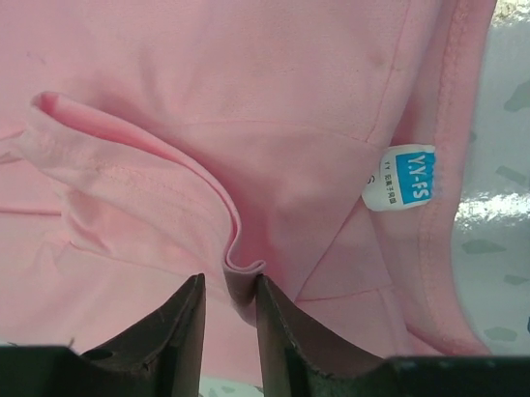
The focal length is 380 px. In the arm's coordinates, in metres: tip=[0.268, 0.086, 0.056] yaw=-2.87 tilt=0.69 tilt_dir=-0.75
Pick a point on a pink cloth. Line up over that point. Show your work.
Pink cloth: at (196, 135)
Where the gripper would land: (232, 280)
Error right in the image: about -0.034 m
Error up in the image: about 0.054 m
Image right, in the arm's axes = (cos(yaw), sin(yaw)) = (cos(-2.87), sin(-2.87)) = (-0.963, -0.268)
Image up, in the arm's axes = (-sin(yaw), cos(yaw)) = (0.268, -0.963)
Move = error right * image right + error up * image up = -0.034 * (-0.963, -0.268) + 0.054 * (0.268, -0.963) = (0.047, -0.043) m
Goal = tip + move = (0.268, 0.086) + (0.047, -0.043) = (0.315, 0.043) m
Length of the move = sqrt(0.047^2 + (-0.043)^2) = 0.064 m
Lined up before moving (within 0.02 m)? 0.064 >= 0.02, so no
